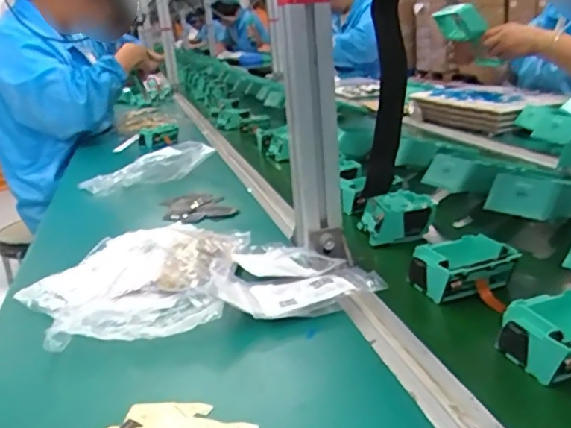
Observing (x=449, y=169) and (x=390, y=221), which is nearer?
(x=390, y=221)

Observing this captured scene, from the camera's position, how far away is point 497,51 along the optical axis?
3.987ft

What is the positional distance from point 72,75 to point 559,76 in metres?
1.096

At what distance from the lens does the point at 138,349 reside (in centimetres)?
45.4

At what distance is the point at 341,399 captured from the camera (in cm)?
37.8

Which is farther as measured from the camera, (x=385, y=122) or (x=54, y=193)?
(x=54, y=193)

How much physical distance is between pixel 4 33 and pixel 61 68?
0.499 ft

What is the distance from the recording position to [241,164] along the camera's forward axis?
3.448 feet

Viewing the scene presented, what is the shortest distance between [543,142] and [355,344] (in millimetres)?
689

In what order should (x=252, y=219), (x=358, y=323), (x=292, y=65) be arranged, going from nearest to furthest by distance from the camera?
(x=358, y=323), (x=292, y=65), (x=252, y=219)

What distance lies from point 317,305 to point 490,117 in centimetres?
74.9

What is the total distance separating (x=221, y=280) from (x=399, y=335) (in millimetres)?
163

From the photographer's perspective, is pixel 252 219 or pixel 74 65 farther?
pixel 74 65

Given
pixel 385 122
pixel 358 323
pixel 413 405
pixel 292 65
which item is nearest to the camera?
pixel 413 405

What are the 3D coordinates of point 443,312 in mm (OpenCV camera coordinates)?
(138, 86, 500)

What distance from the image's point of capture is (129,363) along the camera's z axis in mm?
445

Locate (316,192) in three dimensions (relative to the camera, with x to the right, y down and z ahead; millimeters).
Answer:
(31, -22, 574)

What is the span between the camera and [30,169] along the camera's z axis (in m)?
1.421

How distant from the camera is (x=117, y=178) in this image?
93.9cm

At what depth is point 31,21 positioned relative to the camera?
1.418 m

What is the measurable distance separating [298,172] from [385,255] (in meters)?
0.140

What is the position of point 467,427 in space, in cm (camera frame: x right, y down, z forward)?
(11.0, 12.9, 34.6)

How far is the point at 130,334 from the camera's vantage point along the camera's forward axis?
0.468 meters
